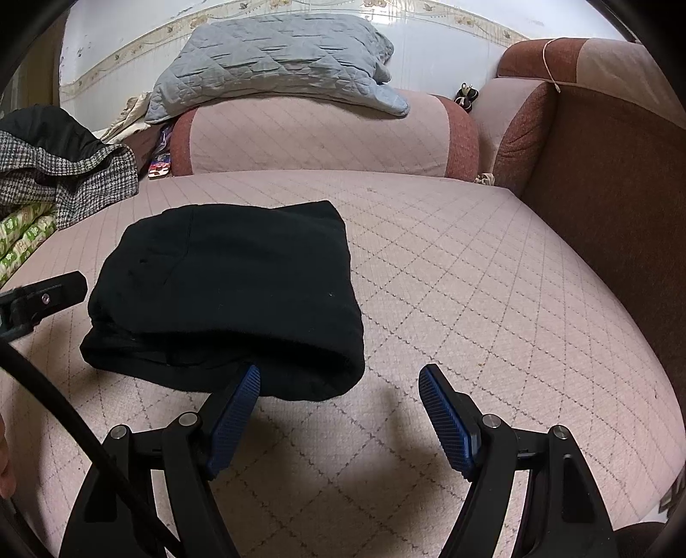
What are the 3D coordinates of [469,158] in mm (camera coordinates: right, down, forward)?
(320, -334, 524)

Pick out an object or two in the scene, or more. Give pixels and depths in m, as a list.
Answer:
- big pink sofa bed (472, 266): 0.253 m
- black pants (232, 292): 0.131 m

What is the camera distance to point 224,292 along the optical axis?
0.131 m

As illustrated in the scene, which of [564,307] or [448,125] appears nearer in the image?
[564,307]

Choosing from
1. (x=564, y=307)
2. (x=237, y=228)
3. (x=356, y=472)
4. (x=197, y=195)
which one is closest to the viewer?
(x=356, y=472)

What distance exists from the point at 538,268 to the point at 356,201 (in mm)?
268

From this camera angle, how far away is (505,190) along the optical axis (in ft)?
1.744

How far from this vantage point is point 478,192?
470 millimetres

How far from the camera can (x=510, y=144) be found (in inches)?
18.70

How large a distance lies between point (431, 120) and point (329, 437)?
0.638 metres

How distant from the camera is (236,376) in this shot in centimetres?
9.6

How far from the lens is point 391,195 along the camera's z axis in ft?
1.271

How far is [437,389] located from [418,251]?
7.85 inches

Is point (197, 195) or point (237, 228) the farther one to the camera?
point (197, 195)

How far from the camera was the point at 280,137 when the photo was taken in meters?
0.503

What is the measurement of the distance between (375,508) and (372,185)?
44.1 cm

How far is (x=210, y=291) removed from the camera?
5.12 inches

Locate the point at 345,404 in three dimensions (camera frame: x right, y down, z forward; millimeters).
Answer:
(4, 62, 141)
